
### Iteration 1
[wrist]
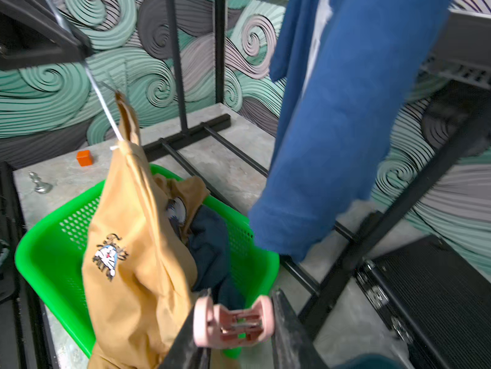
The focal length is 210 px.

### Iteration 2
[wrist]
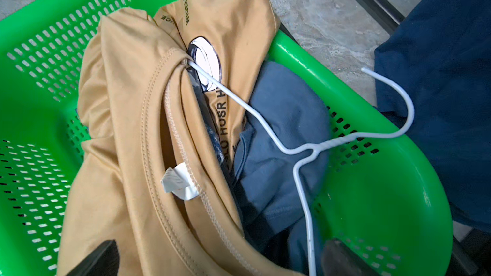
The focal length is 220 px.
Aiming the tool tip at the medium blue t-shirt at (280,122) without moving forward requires 50 millimeters right and 12 millimeters up.

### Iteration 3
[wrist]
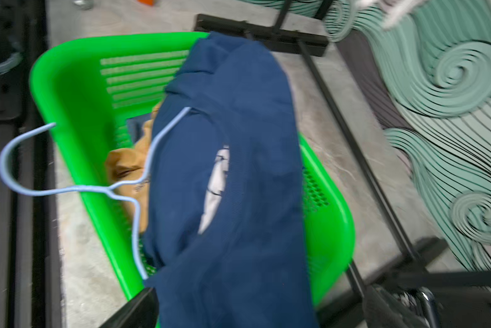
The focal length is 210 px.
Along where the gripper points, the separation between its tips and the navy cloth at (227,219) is 100 millimeters.
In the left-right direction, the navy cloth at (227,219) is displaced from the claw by 29 millimeters left.

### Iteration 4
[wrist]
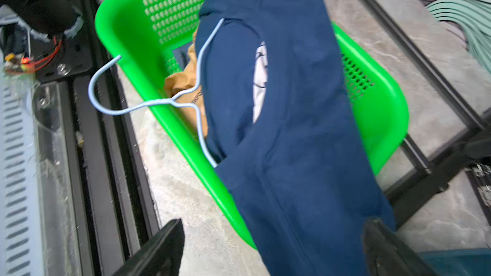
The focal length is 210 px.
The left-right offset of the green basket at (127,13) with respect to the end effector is 193 millimeters left.

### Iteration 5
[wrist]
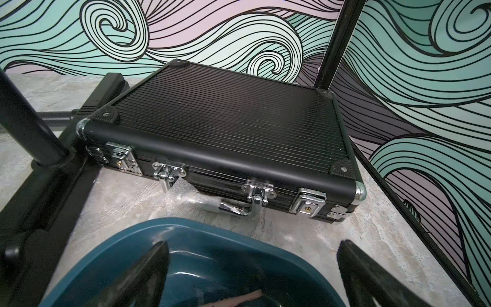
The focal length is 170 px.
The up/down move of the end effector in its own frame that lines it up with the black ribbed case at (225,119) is 26 millimeters up.
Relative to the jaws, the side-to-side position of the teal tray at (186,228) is 47 millimeters left.
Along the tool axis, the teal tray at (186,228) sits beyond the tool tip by 26 millimeters.

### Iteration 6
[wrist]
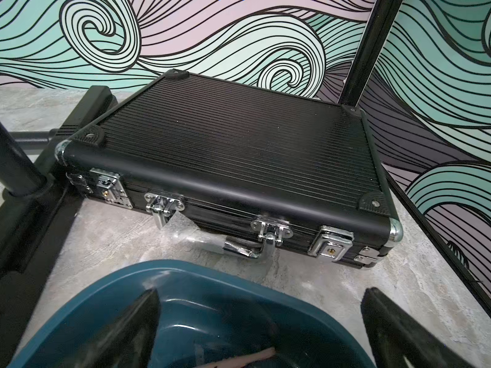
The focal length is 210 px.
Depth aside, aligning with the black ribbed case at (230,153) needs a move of 27 millimeters left and 21 millimeters up.
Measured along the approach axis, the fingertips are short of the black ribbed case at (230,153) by 130 millimeters.
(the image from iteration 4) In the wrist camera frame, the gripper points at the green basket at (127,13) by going up.
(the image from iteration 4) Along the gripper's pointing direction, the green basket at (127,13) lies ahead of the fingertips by 241 millimeters.
